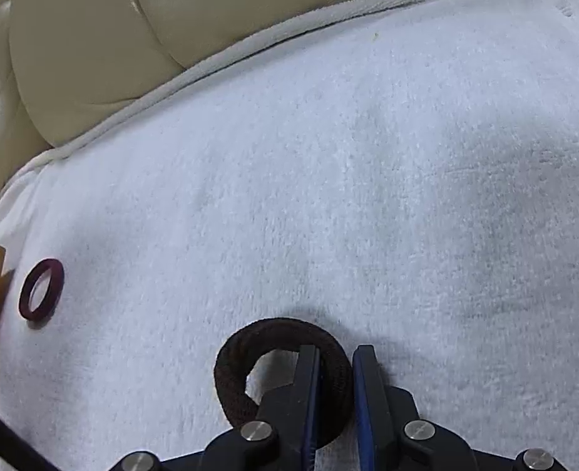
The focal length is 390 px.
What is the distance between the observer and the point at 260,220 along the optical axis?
15.9 centimetres

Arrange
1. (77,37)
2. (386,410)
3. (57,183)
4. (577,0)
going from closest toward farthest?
1. (386,410)
2. (577,0)
3. (77,37)
4. (57,183)

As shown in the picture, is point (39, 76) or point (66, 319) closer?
point (66, 319)

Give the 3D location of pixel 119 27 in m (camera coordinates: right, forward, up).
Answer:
(-0.141, 0.257, 0.168)

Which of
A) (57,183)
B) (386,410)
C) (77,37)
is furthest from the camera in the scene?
(57,183)

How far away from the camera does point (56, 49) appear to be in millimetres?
293

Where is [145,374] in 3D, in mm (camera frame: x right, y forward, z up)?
(-61, 145, -56)

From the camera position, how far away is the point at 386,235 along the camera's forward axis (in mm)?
130

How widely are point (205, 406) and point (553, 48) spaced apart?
22.0cm

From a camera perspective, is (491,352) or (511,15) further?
(511,15)

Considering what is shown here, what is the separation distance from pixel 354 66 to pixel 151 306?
15.5 cm

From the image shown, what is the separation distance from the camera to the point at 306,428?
0.08 m

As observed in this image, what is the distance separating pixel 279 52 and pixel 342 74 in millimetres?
67

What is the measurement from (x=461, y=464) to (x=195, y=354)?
10.4cm

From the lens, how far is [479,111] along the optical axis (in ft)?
0.45

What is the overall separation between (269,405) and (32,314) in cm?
19.5

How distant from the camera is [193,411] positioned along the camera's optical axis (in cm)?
12.8

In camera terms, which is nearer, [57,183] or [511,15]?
[511,15]

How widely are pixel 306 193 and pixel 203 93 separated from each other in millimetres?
140

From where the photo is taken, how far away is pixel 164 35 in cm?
25.5

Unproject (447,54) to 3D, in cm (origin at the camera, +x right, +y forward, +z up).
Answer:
(7.6, 16.5, 9.2)

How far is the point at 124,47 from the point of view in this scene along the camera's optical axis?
0.876 feet

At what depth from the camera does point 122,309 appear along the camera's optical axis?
16.9cm
